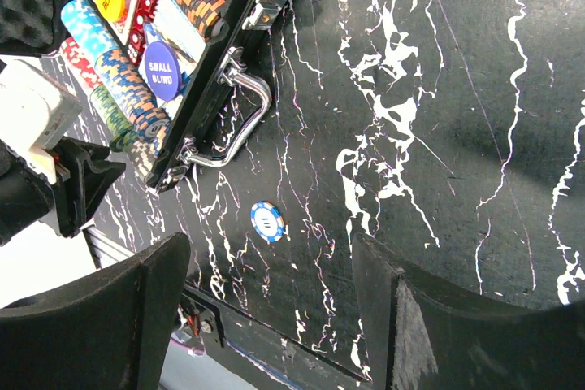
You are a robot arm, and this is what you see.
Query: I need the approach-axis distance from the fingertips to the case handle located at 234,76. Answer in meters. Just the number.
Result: 0.147
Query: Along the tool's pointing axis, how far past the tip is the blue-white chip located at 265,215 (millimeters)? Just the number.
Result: 116
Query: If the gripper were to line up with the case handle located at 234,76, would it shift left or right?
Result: left
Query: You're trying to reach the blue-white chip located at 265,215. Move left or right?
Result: left
